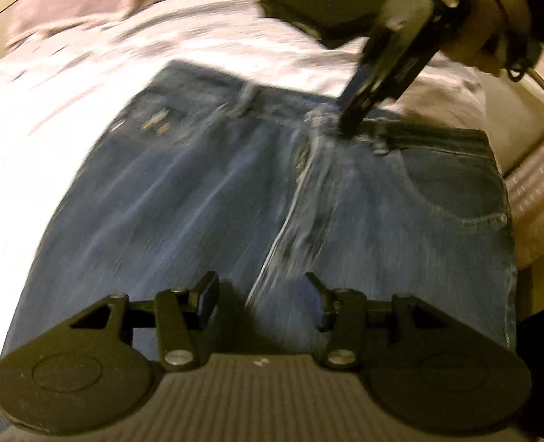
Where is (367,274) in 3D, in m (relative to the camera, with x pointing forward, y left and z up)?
(0.166, -0.060, -0.034)

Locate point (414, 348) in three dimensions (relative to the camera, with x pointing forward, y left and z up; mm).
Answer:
(61, -38, -34)

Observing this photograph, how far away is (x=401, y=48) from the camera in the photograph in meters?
0.151

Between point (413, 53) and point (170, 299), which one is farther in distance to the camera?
point (413, 53)

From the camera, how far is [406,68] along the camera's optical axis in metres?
0.162

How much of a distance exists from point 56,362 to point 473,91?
479mm

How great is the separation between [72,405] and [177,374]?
28 millimetres

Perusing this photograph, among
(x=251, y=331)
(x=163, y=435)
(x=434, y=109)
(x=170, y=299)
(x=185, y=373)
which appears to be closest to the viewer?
(x=163, y=435)

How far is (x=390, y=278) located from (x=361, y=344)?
108 mm

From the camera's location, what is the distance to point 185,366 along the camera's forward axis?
0.195ft

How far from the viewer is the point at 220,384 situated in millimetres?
55

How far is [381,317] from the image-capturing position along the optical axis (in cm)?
8.8

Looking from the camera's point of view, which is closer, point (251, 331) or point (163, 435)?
point (163, 435)

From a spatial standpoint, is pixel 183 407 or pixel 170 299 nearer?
pixel 183 407

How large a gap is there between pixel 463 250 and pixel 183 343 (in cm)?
20.3

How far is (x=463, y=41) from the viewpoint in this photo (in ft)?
0.467

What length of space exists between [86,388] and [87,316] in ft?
0.122

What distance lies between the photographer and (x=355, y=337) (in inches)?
2.85

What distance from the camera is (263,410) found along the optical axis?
0.157 feet

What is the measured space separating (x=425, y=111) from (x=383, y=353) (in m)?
0.287

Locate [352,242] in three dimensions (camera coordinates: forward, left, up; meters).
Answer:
(0.177, -0.053, -0.014)

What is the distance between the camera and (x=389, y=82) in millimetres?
173

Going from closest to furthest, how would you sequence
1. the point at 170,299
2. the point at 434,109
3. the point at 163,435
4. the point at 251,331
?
the point at 163,435 → the point at 170,299 → the point at 251,331 → the point at 434,109
